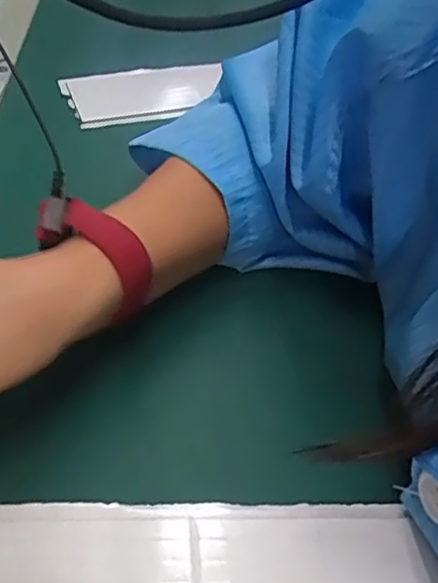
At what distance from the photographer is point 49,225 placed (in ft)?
0.883

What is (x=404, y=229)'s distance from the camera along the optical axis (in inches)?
11.32

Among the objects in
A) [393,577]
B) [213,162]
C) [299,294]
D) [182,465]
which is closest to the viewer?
[393,577]

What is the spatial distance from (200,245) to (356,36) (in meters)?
0.118

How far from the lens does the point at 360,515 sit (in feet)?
0.832

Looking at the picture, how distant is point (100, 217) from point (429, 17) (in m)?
0.152

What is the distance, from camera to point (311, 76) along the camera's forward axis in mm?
280

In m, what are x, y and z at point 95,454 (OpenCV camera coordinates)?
(-0.054, 0.071, 0.265)

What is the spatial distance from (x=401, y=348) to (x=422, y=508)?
0.066m

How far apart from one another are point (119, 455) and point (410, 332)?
5.32 inches

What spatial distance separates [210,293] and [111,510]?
130 mm

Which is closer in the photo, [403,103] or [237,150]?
[403,103]

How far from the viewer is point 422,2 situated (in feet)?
0.753

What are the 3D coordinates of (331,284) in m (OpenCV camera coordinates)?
(0.063, -0.004, 0.349)

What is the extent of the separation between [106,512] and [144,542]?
0.78 inches

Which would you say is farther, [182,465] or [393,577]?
[182,465]

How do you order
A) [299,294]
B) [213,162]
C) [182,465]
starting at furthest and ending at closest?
[299,294]
[213,162]
[182,465]

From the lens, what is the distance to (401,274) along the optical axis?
30.1 centimetres

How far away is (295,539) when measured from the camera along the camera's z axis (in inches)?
9.45

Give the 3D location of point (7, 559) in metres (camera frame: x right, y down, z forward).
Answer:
(-0.078, 0.098, 0.222)

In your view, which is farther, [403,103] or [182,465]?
[182,465]

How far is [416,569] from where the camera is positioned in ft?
0.786

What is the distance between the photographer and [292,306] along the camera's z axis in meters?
0.340
